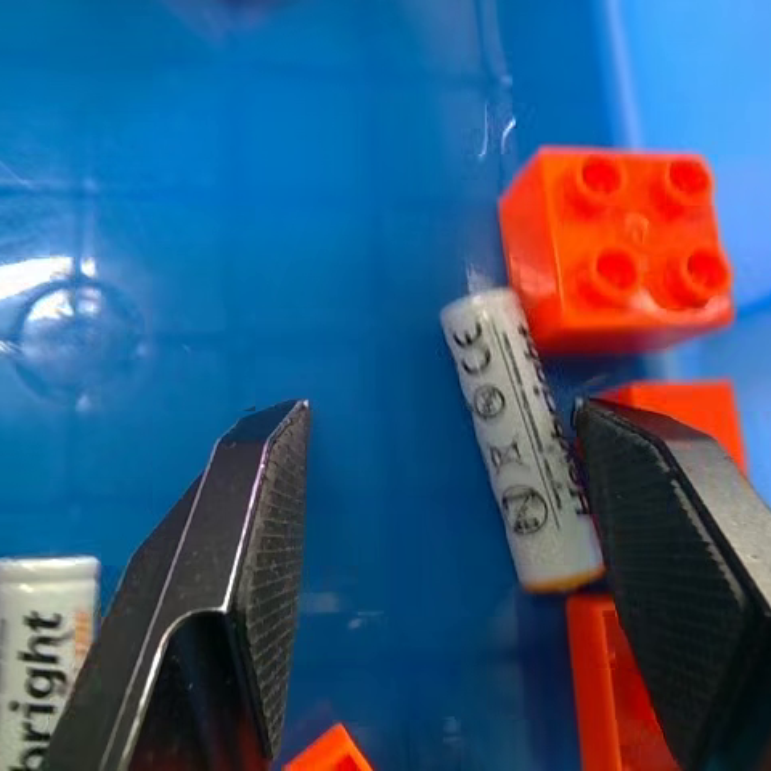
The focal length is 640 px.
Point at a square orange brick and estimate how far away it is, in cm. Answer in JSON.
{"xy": [614, 246], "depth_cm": 9.9}
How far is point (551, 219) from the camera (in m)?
0.10
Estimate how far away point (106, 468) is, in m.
0.10
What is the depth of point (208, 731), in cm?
6.3
